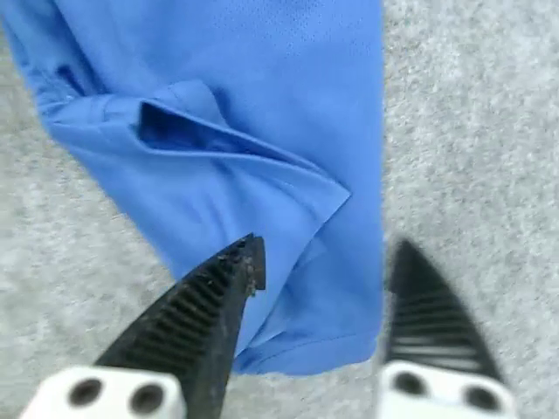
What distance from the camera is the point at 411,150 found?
193 mm

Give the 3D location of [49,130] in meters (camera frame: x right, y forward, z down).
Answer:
(-0.091, 0.161, -0.030)

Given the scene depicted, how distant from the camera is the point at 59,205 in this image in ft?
0.612

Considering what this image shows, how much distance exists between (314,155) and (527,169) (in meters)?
0.115

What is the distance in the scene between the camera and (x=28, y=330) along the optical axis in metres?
0.214

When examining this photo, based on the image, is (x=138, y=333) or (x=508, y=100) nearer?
(x=138, y=333)

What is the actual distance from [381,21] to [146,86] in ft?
0.335

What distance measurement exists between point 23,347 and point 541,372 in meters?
0.331

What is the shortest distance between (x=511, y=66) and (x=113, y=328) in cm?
23.9

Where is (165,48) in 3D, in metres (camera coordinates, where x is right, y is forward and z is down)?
(-0.044, 0.162, -0.063)

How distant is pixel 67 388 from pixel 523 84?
21.1 cm

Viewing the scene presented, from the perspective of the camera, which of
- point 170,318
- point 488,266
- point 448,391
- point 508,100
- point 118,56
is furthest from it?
point 488,266

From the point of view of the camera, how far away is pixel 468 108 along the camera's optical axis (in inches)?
7.38

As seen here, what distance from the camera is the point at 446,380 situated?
7.6 cm

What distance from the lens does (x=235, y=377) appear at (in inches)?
9.58

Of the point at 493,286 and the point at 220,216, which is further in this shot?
the point at 493,286

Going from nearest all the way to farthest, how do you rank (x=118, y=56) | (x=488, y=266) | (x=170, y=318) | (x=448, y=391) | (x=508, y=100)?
(x=448, y=391)
(x=170, y=318)
(x=118, y=56)
(x=508, y=100)
(x=488, y=266)

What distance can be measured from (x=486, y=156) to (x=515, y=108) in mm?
25

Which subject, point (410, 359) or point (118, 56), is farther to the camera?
point (118, 56)

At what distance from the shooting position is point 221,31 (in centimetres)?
16.2

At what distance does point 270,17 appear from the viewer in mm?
161

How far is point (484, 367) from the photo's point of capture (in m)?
0.079

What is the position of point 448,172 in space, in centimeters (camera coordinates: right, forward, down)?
(8.7, 20.0, -1.6)
